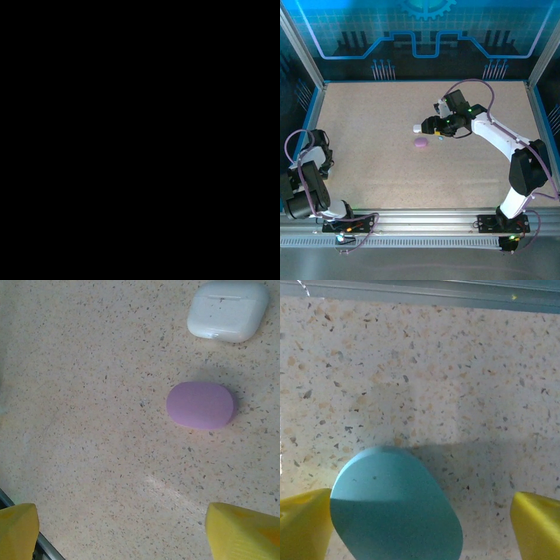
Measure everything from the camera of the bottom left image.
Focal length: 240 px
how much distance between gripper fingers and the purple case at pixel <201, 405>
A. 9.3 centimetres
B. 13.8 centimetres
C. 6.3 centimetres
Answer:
B. 13.8 centimetres
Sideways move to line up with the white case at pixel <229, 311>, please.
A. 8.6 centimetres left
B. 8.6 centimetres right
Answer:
B. 8.6 centimetres right
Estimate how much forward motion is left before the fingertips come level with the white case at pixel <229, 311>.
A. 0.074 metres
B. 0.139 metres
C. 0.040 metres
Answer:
B. 0.139 metres
